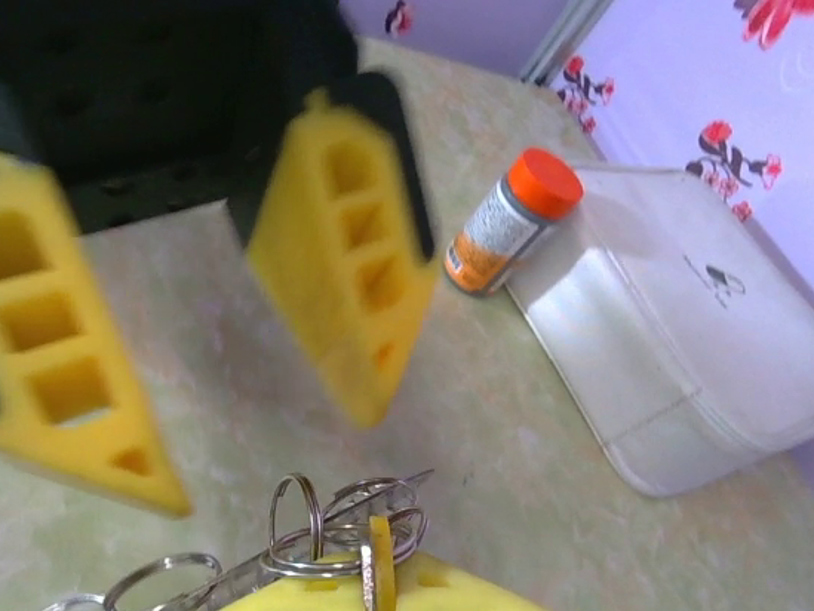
Lengthwise, the bottle comes in at around 4.6 inches.
Side to side, the width of the bottle is about 2.0 inches.
Looking through the camera, the bottle is about 15.0 inches away.
